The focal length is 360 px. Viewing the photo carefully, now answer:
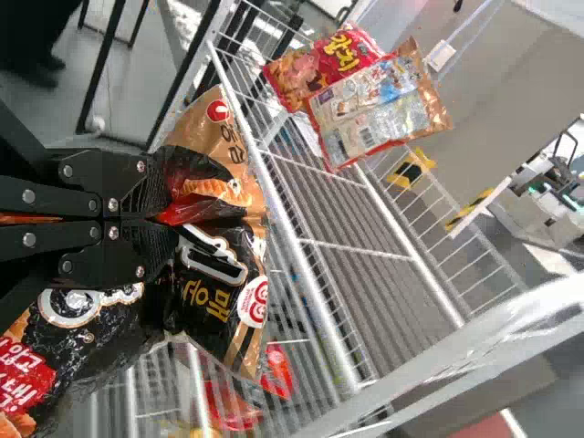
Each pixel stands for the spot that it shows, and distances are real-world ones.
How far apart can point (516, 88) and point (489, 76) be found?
15.0cm

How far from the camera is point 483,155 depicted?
1867 millimetres

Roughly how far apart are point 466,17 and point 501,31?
21.8cm

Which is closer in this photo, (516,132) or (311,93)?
(311,93)

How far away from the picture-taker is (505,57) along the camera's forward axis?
4.885 feet

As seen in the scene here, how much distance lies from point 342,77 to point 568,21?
0.339 metres

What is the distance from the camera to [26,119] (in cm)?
158.5

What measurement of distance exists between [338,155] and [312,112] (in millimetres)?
102

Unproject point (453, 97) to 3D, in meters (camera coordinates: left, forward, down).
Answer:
(-0.726, 1.655, -0.556)

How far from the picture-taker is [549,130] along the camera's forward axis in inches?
74.91

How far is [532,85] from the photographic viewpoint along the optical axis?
158.4 centimetres

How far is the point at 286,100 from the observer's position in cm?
70.1

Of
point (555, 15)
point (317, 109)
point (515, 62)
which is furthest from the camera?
point (515, 62)

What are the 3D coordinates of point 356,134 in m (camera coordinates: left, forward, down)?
(-0.100, 0.598, -0.137)

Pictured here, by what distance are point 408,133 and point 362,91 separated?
0.105m

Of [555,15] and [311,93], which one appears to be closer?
[555,15]

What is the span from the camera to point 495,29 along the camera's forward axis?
1537 millimetres

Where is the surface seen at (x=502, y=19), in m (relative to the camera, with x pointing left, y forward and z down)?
(-0.880, 1.520, -0.845)

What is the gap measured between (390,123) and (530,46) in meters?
1.261

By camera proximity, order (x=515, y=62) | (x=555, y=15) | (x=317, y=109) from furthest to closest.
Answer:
1. (x=515, y=62)
2. (x=317, y=109)
3. (x=555, y=15)

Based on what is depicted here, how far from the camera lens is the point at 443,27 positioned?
1761 millimetres

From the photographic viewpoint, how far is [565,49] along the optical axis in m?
1.490

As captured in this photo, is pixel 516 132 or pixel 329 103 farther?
pixel 516 132
